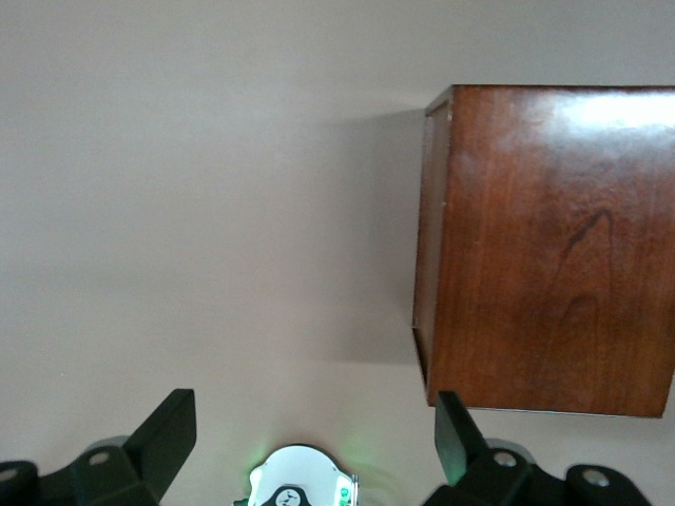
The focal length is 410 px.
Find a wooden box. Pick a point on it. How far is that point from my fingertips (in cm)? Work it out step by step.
Where the fingertips would meet: pixel (315, 412), depth: about 16.4 cm
Wooden box: pixel (544, 279), depth: about 41.9 cm
Forward = object depth - fingertip depth = 41.9 - 16.4 = 25.5 cm
Right of the fingertips: about 22.0 cm
Down from the fingertips: about -3.9 cm
Straight-line distance = sqrt(forward^2 + right^2 + down^2) = sqrt(25.5^2 + 22.0^2 + (-3.9)^2) = 33.9 cm
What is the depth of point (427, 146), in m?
0.57
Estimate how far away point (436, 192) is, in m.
0.47
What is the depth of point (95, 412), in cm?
75.1
